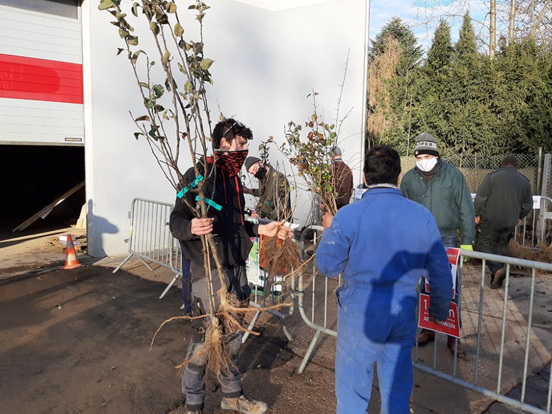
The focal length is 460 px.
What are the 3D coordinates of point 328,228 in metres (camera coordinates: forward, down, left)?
(2.60, 0.12, -0.30)

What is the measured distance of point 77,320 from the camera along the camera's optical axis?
509cm

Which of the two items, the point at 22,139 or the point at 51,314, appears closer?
the point at 51,314

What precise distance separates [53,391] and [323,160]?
3880 millimetres

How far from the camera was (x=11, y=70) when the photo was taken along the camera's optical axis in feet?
23.6

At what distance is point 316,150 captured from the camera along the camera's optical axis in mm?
5802

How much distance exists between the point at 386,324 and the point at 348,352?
282 mm

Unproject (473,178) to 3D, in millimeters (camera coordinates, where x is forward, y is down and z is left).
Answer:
(12896, -792, -5583)

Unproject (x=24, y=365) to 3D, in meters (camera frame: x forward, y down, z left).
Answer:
(4.04, 1.38, 2.19)

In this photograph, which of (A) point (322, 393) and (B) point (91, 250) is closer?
(A) point (322, 393)

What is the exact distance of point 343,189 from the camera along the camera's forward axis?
7.55 m

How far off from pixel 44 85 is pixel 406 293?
7.14 metres

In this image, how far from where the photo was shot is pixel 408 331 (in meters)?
2.47

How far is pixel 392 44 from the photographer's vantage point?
2347 centimetres

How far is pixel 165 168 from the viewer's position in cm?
896

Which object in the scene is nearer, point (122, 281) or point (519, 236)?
point (122, 281)

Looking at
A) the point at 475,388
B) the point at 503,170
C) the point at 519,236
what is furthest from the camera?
the point at 519,236

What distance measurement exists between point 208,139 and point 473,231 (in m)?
2.84

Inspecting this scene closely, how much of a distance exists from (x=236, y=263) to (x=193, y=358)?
68cm

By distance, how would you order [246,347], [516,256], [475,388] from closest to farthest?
[475,388] → [246,347] → [516,256]

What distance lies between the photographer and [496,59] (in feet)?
47.9

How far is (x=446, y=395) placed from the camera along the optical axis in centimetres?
363

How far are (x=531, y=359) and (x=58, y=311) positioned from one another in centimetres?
506
